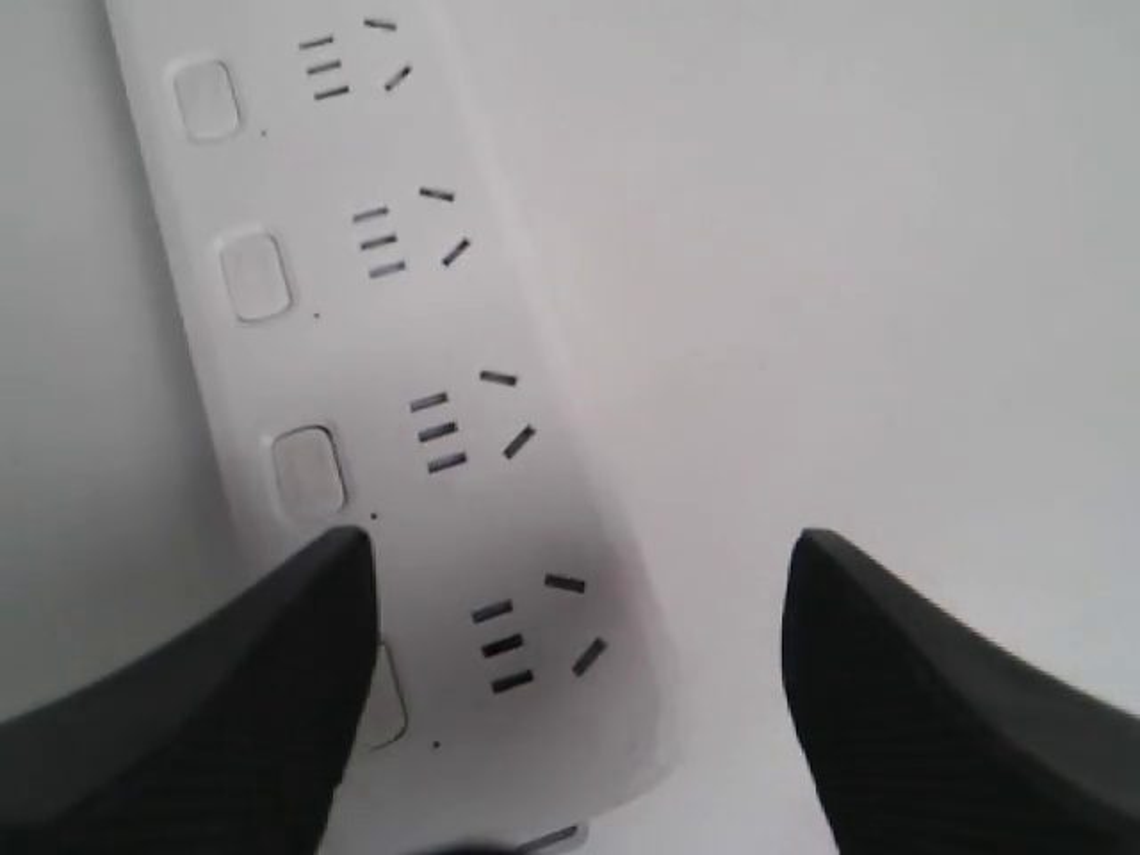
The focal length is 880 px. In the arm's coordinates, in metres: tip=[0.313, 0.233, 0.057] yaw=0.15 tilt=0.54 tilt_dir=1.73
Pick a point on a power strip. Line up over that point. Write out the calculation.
Power strip: at (385, 396)
Going straight down, the gripper lands at: (572, 616)
Error right in the picture ≈ -0.037 m
Error up in the picture ≈ 0.041 m
Picture right, in the arm's axes = (cos(yaw), sin(yaw)) = (cos(0.15), sin(0.15)) = (0.989, 0.149)
Picture up, in the arm's axes = (-sin(yaw), cos(yaw)) = (-0.149, 0.989)
Move = error right * picture right + error up * picture up = -0.037 * (0.989, 0.149) + 0.041 * (-0.149, 0.989) = (-0.043, 0.035) m
Target = tip + move = (0.313, 0.233) + (-0.043, 0.035) = (0.270, 0.268) m
Distance to move = sqrt((-0.043)^2 + 0.035^2) = 0.055 m
Already lined up (within 0.02 m)? 0.055 >= 0.02, so no
